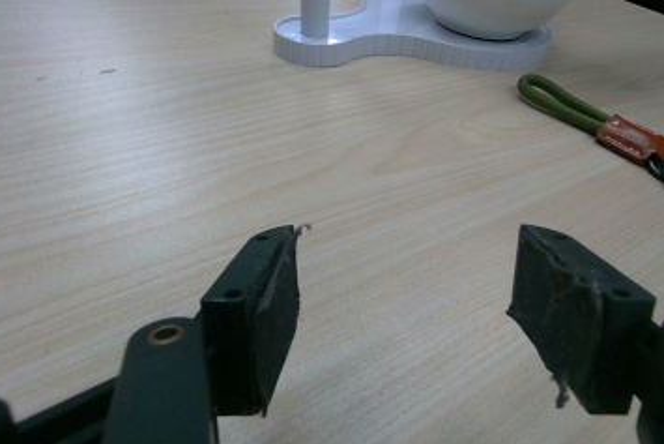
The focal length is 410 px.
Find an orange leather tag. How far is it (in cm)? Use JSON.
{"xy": [625, 137], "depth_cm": 24.1}
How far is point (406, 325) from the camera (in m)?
0.142
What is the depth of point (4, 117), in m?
0.195
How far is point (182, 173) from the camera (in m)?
0.183
